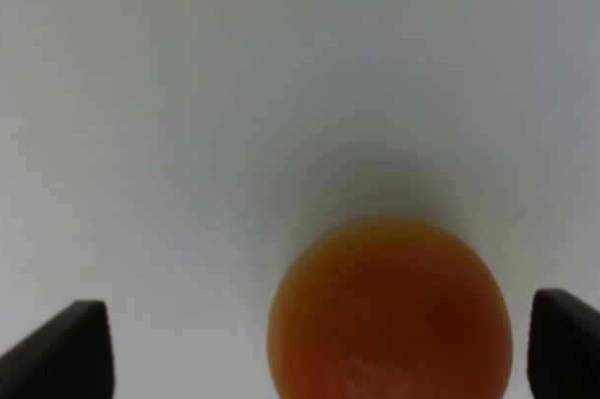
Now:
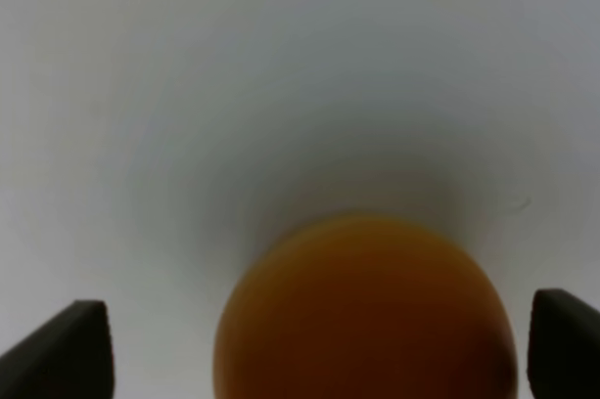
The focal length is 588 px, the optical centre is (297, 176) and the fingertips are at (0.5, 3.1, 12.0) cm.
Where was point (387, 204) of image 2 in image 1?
[401, 211]
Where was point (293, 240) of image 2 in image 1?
[328, 237]
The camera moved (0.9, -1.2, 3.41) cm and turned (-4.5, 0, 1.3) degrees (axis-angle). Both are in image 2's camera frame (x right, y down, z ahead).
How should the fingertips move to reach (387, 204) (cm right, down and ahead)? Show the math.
In image 1: (401, 211)
Lens distortion: small
Corrected for the turn = (401, 211) rotated by (4.5, 0, -1.3) degrees = (401, 162)
Disparity in y = 162 - 204 = -42 px
Pixels from centre = 162 - 176 = -14 px
Depth = (focal length × move down - pixels from centre × move ahead) / disparity = (588 × (-1.2) - (-14) × 3.41) / (-42) = (-705.6 - (-47.74)) / (-42) = -657.86 / (-42) = 15.7 cm
Right of the camera = (x - centre x) × depth / focal length = (387 - 297) × 15.7 / 588 = 2.4 cm
Down from the camera = (y - centre y) × depth / focal length = (204 - 176) × 15.7 / 588 = 0.7 cm
Offset = (right, down, depth) - fingertips = (2.4, 0.7, 15.7) - (0.5, 3.1, 12.0) = (1.9, -2.4, 3.7) cm
Is that point where the fingertips would close? no
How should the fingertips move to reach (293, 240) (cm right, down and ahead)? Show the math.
In image 1: (328, 237)
Lens distortion: small
Corrected for the turn = (328, 237) rotated by (4.5, 0, -1.3) degrees = (329, 190)
Disparity in y = 190 - 240 = -50 px
Pixels from centre = 190 - 176 = 14 px
Depth = (focal length × move down - pixels from centre × move ahead) / disparity = (588 × (-1.2) - 14 × 3.41) / (-50) = (-705.6 - 47.74) / (-50) = -753.34 / (-50) = 15.1 cm
Right of the camera = (x - centre x) × depth / focal length = (293 - 297) × 15.1 / 588 = -0.1 cm
Down from the camera = (y - centre y) × depth / focal length = (240 - 176) × 15.1 / 588 = 1.6 cm
Offset = (right, down, depth) - fingertips = (-0.1, 1.6, 15.1) - (0.5, 3.1, 12.0) = (-0.6, -1.5, 3.1) cm
Is that point where the fingertips would close? no
